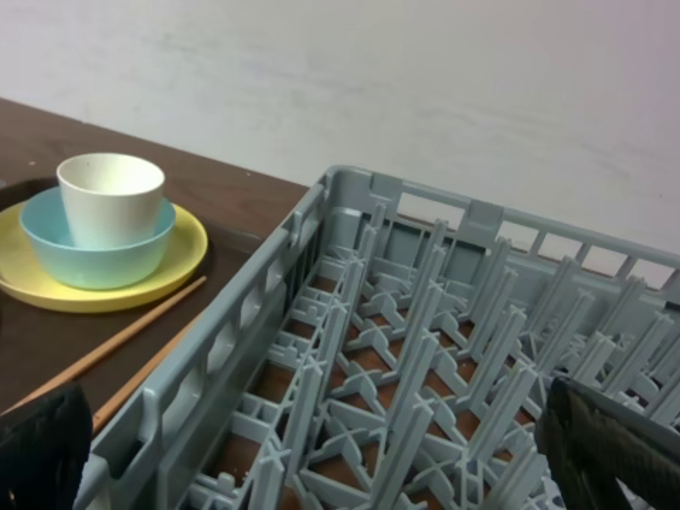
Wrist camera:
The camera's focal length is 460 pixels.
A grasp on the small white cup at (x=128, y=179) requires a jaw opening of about 7 cm.
